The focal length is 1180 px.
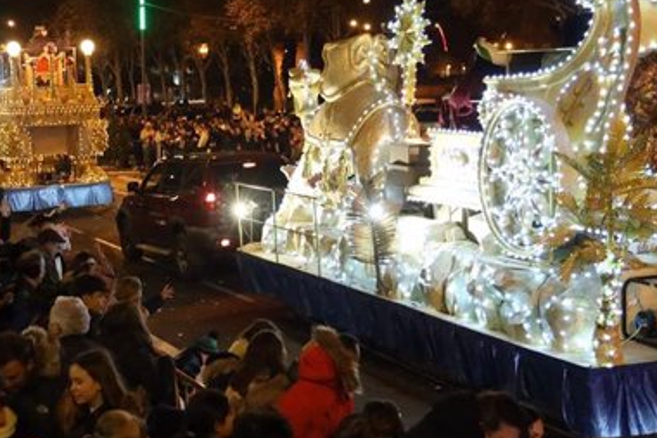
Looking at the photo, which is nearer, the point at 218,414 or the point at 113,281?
the point at 218,414

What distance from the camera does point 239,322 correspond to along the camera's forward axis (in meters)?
13.5

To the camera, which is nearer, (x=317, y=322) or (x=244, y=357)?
(x=244, y=357)

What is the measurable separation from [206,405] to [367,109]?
8.35m

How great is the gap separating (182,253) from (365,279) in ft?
14.8

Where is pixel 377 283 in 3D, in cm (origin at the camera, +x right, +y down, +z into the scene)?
(49, 64, 1184)

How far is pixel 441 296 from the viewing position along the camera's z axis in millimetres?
10902

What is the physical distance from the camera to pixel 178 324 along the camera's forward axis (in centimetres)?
1345

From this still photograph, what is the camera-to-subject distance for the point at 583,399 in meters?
8.79

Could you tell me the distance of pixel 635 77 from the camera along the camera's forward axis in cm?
962

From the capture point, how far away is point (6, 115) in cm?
2451

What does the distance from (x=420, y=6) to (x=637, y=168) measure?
4.76 metres

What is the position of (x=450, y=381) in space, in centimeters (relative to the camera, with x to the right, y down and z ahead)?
(108, 145, 1070)

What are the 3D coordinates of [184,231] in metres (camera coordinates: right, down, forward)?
(-1.99, 0.17, 16.14)

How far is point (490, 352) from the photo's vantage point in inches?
388

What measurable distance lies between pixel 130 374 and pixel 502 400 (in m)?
2.13

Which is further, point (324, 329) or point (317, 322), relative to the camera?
point (317, 322)

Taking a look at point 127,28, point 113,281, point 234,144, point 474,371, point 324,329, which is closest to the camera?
point 324,329

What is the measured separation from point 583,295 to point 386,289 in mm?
2800

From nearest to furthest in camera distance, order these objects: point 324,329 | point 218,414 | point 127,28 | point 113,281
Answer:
point 218,414 → point 324,329 → point 113,281 → point 127,28

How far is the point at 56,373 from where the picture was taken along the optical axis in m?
5.74

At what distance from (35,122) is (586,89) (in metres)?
17.0

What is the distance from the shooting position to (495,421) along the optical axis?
5.08 m
